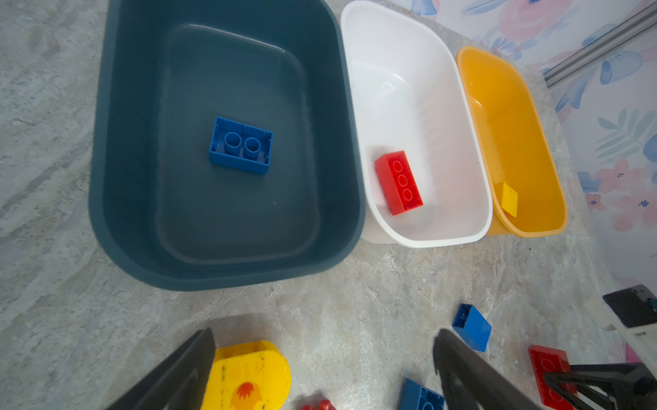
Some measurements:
Splitting the image down the middle and listing items per half, on which half's list, left or right, does the yellow tub @ (x=518, y=163) not appear? Return JSON.
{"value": "left"}

Hooking the blue brick @ (x=471, y=325) and towing it rightward across the picture would take it which way, toward the centre or away from the centre? Return JSON.
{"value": "away from the centre"}

